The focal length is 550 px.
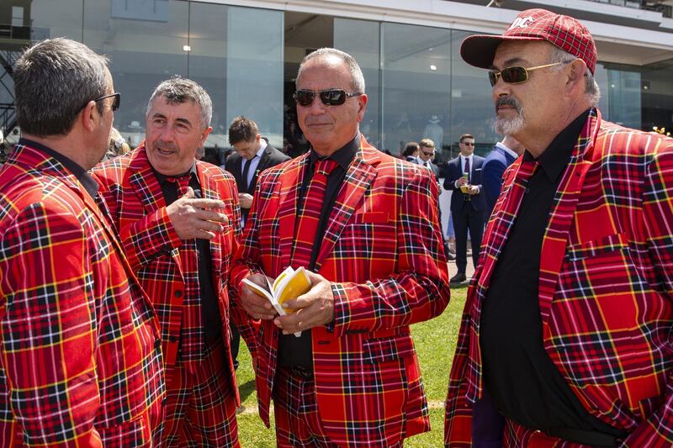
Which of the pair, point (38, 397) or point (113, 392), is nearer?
point (38, 397)

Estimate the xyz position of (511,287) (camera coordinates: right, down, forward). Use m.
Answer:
(0.65, 0.24, 2.07)

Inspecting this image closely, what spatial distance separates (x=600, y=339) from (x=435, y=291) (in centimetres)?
83

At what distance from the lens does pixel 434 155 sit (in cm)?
1486

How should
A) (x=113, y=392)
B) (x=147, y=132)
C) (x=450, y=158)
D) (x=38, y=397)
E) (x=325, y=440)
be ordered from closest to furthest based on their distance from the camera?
(x=38, y=397) → (x=113, y=392) → (x=325, y=440) → (x=147, y=132) → (x=450, y=158)

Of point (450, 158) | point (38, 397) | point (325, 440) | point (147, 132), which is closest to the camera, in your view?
point (38, 397)

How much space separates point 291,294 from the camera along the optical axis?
7.33 feet

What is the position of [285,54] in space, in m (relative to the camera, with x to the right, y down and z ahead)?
(-1.51, -5.03, 16.42)

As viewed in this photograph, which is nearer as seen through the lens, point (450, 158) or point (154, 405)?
point (154, 405)

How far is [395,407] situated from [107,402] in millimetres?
1191

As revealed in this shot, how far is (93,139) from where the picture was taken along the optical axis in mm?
1984

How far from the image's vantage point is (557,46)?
6.96ft

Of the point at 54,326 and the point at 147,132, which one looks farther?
the point at 147,132

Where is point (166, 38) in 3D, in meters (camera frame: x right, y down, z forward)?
(-3.87, -4.23, 12.60)

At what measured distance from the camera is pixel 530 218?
2.10 m

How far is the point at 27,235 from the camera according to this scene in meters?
1.59

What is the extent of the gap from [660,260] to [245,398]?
4041 millimetres

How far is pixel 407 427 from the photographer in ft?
8.18

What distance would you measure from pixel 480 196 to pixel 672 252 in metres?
8.49

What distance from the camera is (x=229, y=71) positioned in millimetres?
13141

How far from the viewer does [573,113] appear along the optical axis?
2.16 metres

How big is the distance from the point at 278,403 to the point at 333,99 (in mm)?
1515

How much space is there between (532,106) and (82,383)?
1853 millimetres
